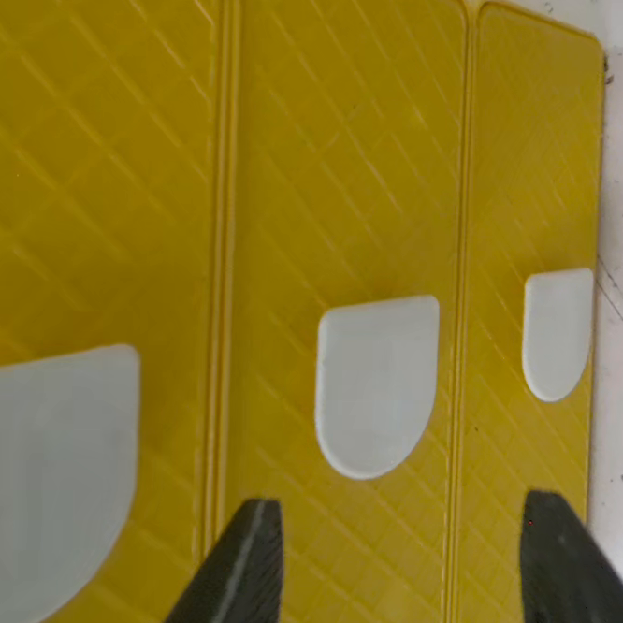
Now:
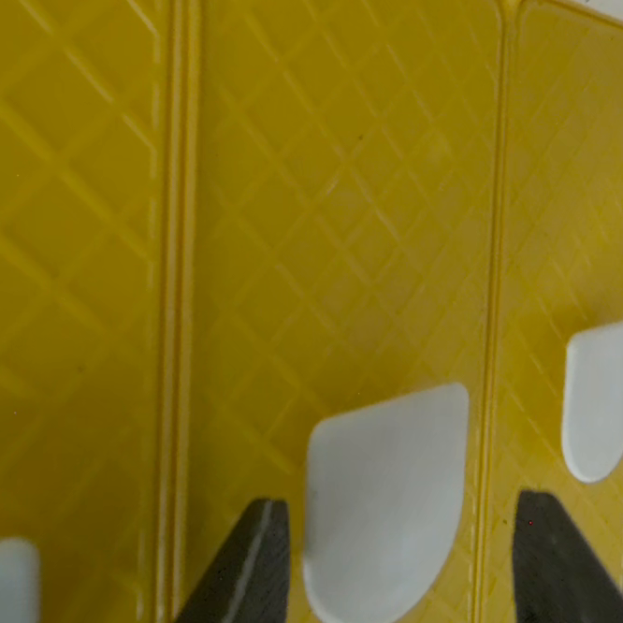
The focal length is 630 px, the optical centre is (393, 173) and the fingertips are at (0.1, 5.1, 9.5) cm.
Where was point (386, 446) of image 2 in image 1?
[376, 337]
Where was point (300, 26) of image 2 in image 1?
[310, 21]
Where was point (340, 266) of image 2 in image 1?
[339, 200]
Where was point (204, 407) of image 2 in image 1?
[242, 294]
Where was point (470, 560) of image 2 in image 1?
[446, 452]
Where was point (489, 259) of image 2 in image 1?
[458, 208]
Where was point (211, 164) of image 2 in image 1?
[248, 116]
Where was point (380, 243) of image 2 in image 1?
[369, 186]
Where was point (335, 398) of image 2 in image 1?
[337, 299]
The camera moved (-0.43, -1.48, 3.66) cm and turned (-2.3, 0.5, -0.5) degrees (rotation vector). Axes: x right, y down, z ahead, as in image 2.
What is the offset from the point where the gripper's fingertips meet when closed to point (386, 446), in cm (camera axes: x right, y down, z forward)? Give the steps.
Same point in image 1: (376, 337)
Lens distortion: small
With the camera's turn undone = (376, 337) rotated by (2.3, -0.5, 0.5) degrees = (369, 310)
Shift in y = 310 - 446 = -136 px
Pixels from centre = 310 - 173 = 137 px
Depth = (focal length × move down - pixels from centre × move ahead) / shift = (630 × (-1.48) - 137 × 3.66) / (-136) = (-932.4 - 501.42) / (-136) = -1433.82 / (-136) = 10.5 cm
Right of the camera ≈ -0.1 cm
Down from the camera ≈ 4.3 cm
Offset = (right, down, depth) - fingertips = (-0.1, 4.3, 10.5) - (0.1, 5.1, 9.5) = (-0.2, -0.8, 1.0) cm
Between the fingers? maybe
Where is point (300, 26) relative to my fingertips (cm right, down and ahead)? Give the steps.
Same point in image 1: (310, 21)
Lens distortion: small, but non-square pixels can throw off triangulation
Depth ≈ 9.9 cm
Right of the camera ≈ -1.5 cm
Down from the camera ≈ -2.1 cm
Offset = (right, down, depth) - fingertips = (-1.5, -2.1, 9.9) - (0.1, 5.1, 9.5) = (-1.6, -7.2, 0.4) cm
Between the fingers? no
